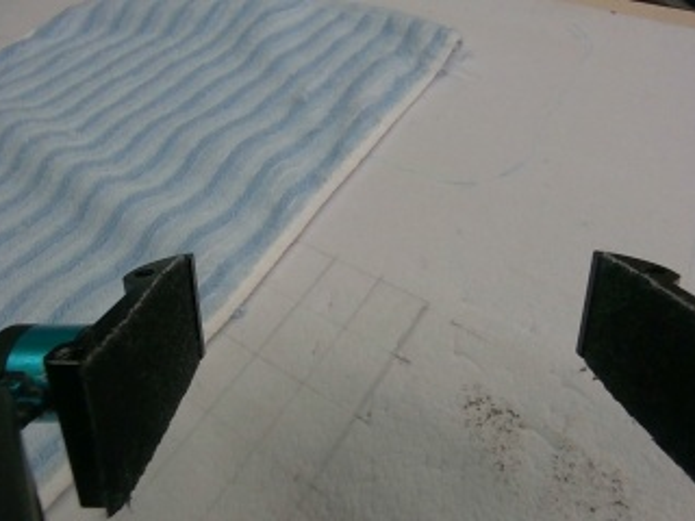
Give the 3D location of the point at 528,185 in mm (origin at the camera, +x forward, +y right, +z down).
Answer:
(203, 78, -32)

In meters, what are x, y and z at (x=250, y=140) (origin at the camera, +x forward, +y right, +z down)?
(0.230, -0.047, -0.059)

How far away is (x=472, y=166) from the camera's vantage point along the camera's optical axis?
0.696ft

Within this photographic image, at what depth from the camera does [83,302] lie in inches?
6.75

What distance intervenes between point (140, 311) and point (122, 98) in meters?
0.226

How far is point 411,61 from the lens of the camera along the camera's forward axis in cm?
27.2

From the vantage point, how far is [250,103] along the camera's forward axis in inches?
9.91

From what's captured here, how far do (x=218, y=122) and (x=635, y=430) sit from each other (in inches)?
8.60

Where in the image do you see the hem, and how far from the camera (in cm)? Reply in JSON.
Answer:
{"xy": [300, 229], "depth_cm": 19.2}

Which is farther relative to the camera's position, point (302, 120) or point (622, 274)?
point (302, 120)

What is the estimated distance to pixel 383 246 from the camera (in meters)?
0.185

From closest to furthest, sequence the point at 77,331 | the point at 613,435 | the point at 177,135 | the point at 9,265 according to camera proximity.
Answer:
the point at 77,331, the point at 613,435, the point at 9,265, the point at 177,135

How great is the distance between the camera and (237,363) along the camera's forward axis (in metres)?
0.155

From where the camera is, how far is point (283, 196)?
0.204m

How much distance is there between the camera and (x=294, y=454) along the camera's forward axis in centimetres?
13.6

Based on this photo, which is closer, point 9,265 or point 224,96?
point 9,265

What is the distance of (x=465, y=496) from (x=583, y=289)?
84 millimetres
